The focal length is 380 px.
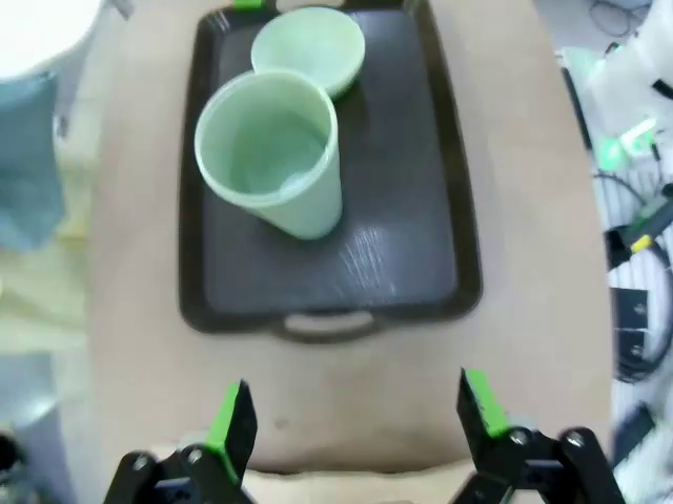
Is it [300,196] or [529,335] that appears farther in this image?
[529,335]

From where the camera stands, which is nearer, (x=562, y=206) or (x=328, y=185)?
(x=328, y=185)

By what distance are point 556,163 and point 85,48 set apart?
31.55 inches

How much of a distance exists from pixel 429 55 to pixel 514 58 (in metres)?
0.112

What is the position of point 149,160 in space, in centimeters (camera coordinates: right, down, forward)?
(-21.8, -11.4, 40.3)

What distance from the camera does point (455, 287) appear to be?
1.139ft

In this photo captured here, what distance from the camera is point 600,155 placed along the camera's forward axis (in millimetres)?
493

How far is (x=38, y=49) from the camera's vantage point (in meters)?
0.500

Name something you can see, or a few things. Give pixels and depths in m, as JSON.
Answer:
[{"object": "pale green cup", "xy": [271, 152], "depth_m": 0.323}, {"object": "pale green bowl", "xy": [307, 47], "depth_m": 0.370}]

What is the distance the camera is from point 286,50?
0.368 m

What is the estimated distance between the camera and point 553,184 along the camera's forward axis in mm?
356

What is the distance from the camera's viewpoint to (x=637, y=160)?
0.472 meters

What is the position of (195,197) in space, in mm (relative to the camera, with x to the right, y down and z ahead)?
(-146, -62, 376)

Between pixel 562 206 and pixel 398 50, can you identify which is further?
pixel 398 50

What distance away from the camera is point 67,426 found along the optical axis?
1111 mm

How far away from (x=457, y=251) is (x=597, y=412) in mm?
240

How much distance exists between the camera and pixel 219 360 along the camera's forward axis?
1.194ft

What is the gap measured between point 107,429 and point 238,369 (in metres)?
0.198
